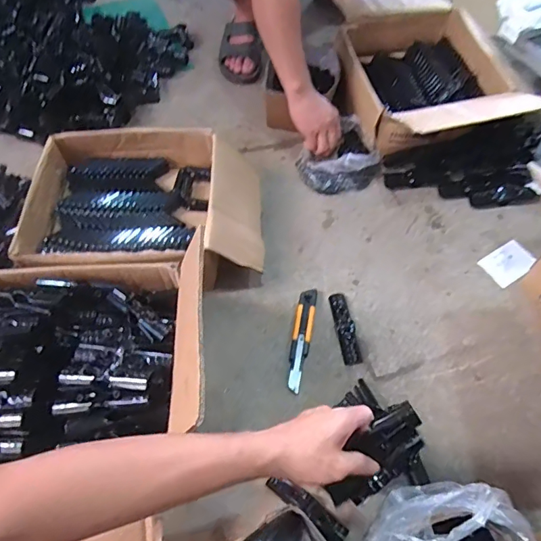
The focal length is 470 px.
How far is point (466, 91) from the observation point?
3.412ft

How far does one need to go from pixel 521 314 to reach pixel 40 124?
3.482ft

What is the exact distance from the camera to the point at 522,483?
69.1 cm

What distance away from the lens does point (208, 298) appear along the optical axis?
0.83 metres

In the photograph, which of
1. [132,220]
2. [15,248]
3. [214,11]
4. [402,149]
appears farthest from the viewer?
[214,11]

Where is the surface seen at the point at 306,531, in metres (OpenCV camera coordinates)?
(0.047, 0.347, 0.624)

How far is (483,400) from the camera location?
0.74 meters

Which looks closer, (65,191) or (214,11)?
(65,191)

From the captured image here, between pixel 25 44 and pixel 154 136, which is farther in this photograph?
pixel 25 44

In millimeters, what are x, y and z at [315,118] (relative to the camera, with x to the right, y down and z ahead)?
(93, -314, 964)

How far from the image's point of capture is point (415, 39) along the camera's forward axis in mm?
1131

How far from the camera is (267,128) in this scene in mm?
1093

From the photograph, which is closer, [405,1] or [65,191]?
[65,191]

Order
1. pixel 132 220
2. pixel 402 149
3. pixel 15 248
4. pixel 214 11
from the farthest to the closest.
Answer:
pixel 214 11, pixel 402 149, pixel 132 220, pixel 15 248

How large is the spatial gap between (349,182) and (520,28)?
49.0cm

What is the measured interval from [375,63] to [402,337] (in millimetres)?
671

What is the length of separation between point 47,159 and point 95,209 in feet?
0.43

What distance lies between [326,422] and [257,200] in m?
0.54

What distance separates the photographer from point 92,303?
0.73 meters

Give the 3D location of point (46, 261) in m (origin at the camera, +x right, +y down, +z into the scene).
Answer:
(-0.362, -0.015, 0.758)

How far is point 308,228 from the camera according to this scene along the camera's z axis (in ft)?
3.10

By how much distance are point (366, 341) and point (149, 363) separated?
1.218 ft

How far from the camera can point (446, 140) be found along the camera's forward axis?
3.180ft
